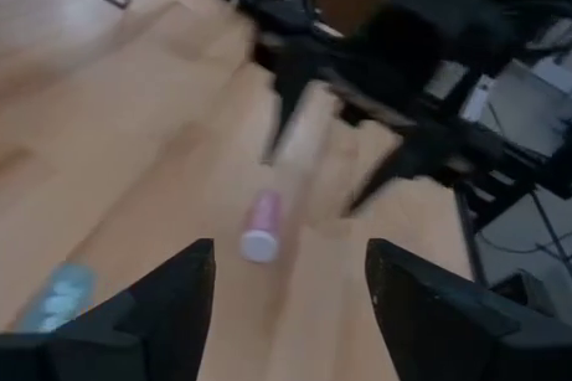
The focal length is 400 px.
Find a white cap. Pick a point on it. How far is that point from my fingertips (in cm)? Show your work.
Where the fingertips would meet: pixel (294, 260), depth ~ 11.0 cm
White cap: pixel (258, 241), depth ~ 30.1 cm
Ahead = object depth - fingertip depth = 30.1 - 11.0 = 19.1 cm
Right of the fingertips ~ -0.9 cm
Down from the fingertips ~ 1.9 cm
Total distance = sqrt(ahead**2 + right**2 + down**2) = sqrt(19.1**2 + (-0.9)**2 + 1.9**2) = 19.2 cm
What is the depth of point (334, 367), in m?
0.284
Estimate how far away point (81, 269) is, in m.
0.238
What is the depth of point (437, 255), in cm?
44.5
